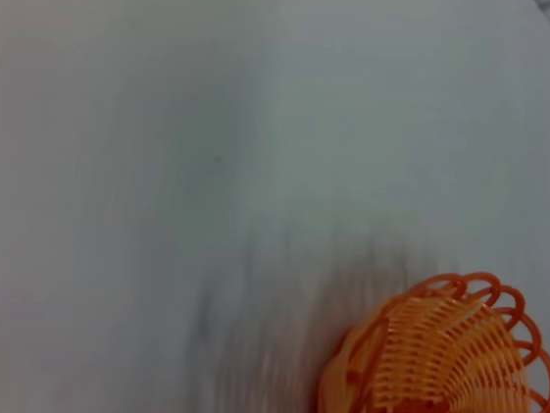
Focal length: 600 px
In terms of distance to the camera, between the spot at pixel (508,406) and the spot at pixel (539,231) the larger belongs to the spot at pixel (539,231).
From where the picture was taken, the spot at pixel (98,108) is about 17 cm away.
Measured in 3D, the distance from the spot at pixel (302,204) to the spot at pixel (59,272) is 11 cm.
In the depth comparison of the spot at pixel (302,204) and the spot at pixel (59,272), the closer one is the spot at pixel (59,272).
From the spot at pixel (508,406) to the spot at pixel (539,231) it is 21 cm.
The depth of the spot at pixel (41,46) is 16 cm.
